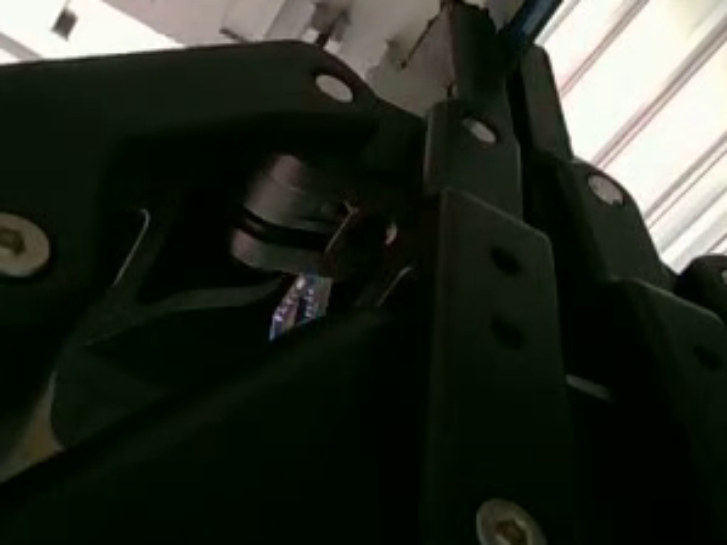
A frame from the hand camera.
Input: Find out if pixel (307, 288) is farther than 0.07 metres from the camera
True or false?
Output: True.
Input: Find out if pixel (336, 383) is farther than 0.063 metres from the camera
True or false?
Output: True.
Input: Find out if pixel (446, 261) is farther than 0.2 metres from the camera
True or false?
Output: False.
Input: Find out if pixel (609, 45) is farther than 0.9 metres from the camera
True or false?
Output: False.
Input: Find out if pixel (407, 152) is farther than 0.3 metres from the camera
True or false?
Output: False.
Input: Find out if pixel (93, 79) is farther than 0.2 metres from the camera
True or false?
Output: False.
